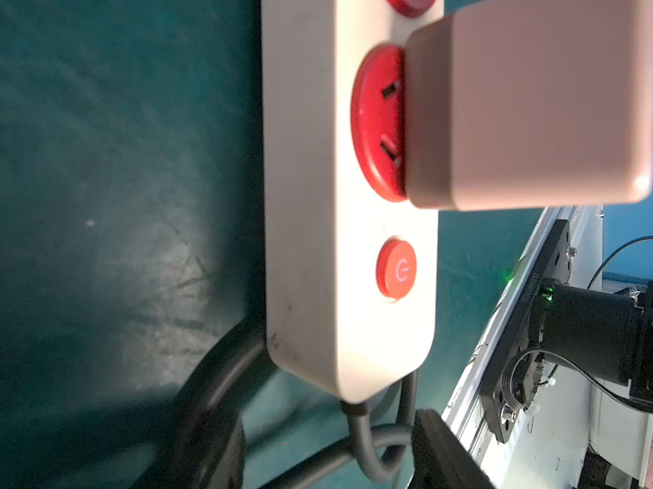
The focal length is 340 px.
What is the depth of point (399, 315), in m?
0.095
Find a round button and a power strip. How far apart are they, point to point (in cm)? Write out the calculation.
Round button: at (397, 254), depth: about 8.8 cm
Power strip: at (350, 336), depth: about 8.3 cm
Gap in the image plane: about 2.2 cm
Depth gap = 8.8 - 8.3 = 0.5 cm
Distance = sqrt(gap in the image plane^2 + depth gap^2) = sqrt(2.2^2 + 0.5^2) = 2.3 cm
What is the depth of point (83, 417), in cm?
7.5
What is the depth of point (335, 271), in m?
0.078
